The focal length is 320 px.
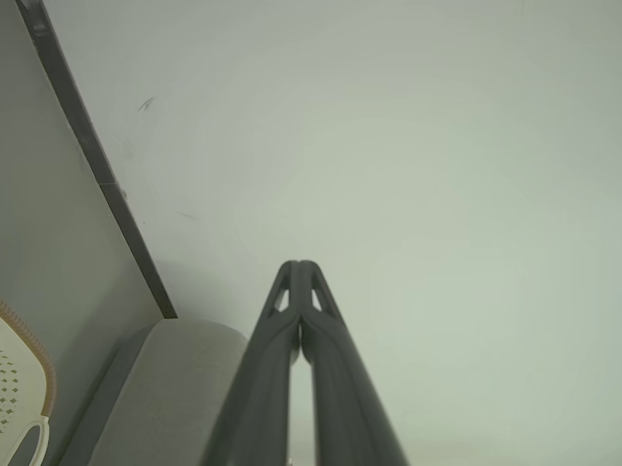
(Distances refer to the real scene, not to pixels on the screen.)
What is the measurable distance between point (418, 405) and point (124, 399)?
103.3 cm

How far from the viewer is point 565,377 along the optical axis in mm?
1074

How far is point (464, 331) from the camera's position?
0.97 metres

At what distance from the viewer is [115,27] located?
21.66 inches

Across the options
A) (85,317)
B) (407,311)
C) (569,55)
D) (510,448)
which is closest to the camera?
(569,55)

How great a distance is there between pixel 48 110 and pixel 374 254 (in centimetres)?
77.6

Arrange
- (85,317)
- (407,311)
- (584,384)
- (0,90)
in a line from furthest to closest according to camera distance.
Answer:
(584,384) > (407,311) > (85,317) > (0,90)

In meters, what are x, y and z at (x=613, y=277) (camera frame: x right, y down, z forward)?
(0.798, 0.119, 0.825)

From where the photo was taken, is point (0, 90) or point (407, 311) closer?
point (0, 90)

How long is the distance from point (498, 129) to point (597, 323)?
2.379 ft

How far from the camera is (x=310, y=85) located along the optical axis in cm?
60.6

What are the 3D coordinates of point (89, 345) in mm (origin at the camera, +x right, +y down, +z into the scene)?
(-500, 256, 696)

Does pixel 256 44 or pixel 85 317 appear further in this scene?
pixel 85 317

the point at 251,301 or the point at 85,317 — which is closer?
the point at 85,317

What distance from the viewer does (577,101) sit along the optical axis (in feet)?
1.95

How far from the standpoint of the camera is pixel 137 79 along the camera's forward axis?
60.2 cm

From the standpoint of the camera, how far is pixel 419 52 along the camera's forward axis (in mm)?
567

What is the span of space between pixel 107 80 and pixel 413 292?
0.88 metres

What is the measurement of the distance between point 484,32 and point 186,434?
88.9 centimetres

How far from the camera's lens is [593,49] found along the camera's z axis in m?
0.54

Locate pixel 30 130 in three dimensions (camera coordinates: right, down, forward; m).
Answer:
(-0.514, -0.188, 0.544)

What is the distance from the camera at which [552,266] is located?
815mm

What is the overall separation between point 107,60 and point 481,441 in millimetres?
1833
